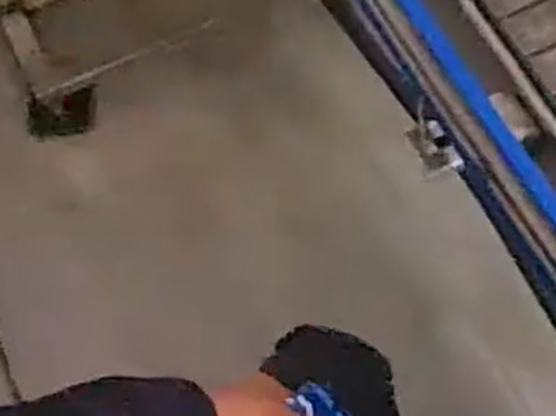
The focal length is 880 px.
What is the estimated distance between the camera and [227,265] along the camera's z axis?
1880mm

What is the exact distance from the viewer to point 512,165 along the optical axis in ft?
1.836

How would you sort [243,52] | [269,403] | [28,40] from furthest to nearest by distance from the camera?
1. [243,52]
2. [28,40]
3. [269,403]

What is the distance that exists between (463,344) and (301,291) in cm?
36.6

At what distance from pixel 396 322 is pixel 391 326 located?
0.047ft

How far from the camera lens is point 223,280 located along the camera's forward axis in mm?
1884

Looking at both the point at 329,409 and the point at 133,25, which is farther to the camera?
the point at 133,25

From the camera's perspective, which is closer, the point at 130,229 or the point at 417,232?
the point at 417,232

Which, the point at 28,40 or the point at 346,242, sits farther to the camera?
the point at 346,242

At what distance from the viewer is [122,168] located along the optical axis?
6.078 ft

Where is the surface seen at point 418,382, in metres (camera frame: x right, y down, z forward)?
(0.271, 0.336, 1.683)

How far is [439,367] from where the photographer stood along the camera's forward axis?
166.1 cm

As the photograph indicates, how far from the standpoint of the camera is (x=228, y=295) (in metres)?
1.883

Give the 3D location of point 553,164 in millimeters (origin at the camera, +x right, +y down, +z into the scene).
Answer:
(204, -32, 658)

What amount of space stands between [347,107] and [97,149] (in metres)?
0.528

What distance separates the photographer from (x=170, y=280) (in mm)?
1899

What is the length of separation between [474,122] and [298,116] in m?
1.192

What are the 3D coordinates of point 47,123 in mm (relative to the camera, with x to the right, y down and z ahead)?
(-386, -141, 1484)

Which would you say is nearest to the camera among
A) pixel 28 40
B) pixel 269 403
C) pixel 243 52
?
pixel 269 403

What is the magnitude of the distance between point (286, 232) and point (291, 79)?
0.314m

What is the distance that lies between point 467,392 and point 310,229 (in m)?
0.453

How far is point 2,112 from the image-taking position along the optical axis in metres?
1.778

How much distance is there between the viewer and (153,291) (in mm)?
1901
